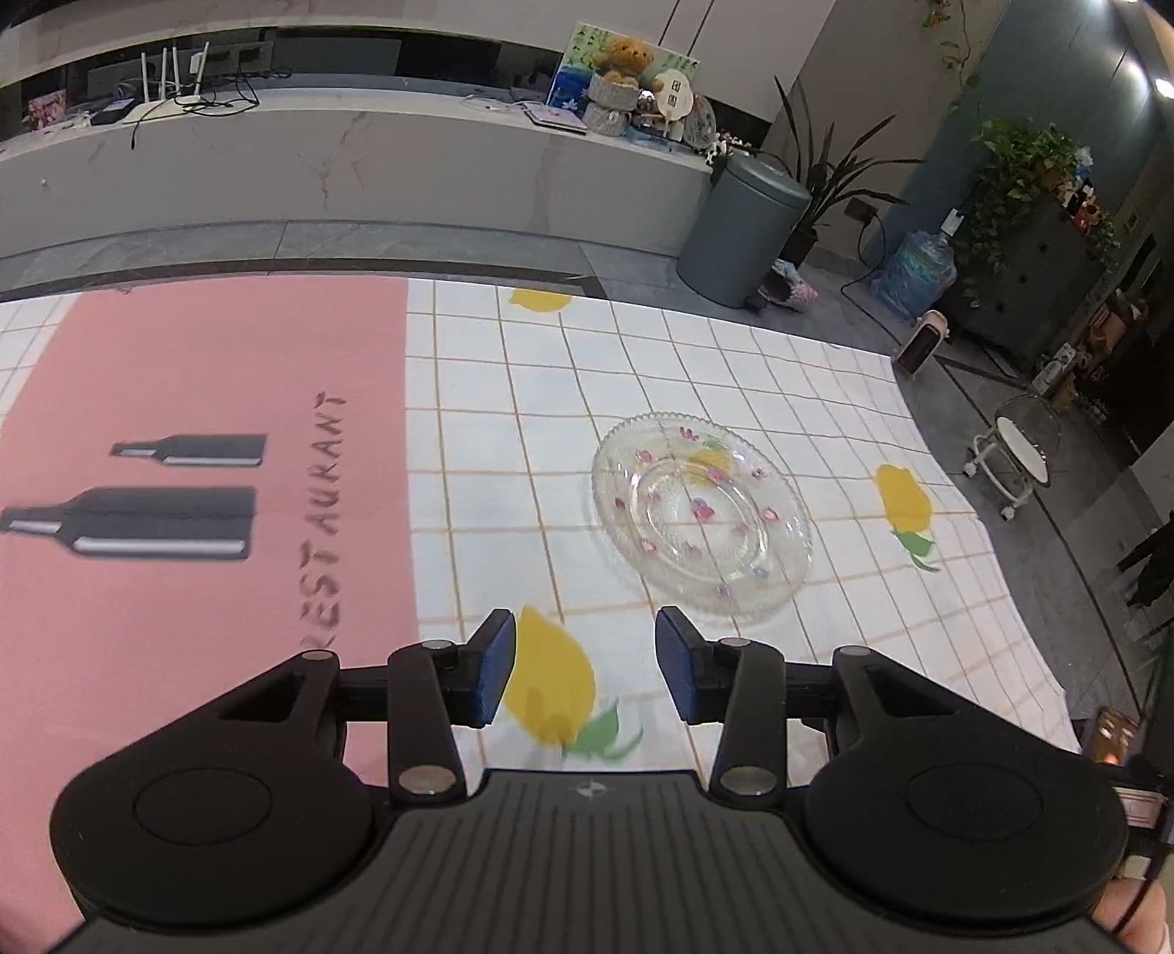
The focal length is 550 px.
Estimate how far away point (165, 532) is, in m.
0.216
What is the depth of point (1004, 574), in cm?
114.0
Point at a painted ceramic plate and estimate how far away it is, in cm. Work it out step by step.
Location: (690, 501)
Edges: (599, 447), (803, 580)
Span in the image = sqrt((803 - 599)^2 + (580 - 447)^2) = 244 px
Real span: about 15.7 cm
Distance from the camera = focal length * real span / span in the image = 550 * 15.7 / 244 = 35.4 cm
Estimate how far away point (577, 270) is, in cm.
132.1
